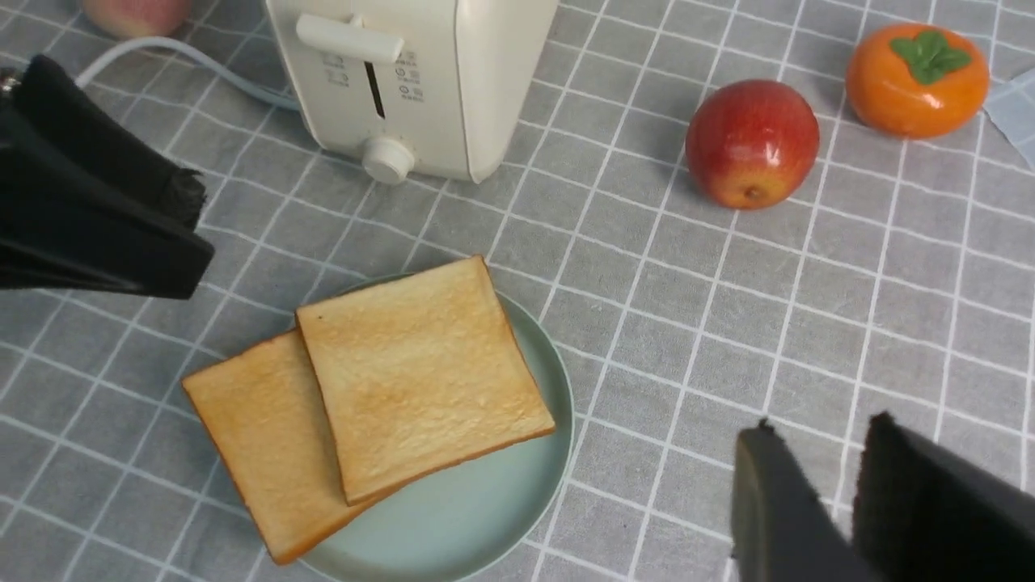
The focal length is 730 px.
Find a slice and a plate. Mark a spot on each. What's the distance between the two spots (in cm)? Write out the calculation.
Slice: at (433, 401), depth ≈ 40.2 cm
Plate: at (450, 524), depth ≈ 41.0 cm
Offset in the image plane ≈ 7.0 cm
Depth offset = 41.0 − 40.2 = 0.8 cm
Distance = √(offset in the image plane² + depth offset²) = √(7.0² + 0.8²) = 7.0 cm
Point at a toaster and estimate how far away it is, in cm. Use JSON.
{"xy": [411, 69], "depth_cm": 39.8}
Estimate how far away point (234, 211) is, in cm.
50.5
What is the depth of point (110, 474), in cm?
42.9
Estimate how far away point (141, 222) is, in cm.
23.9
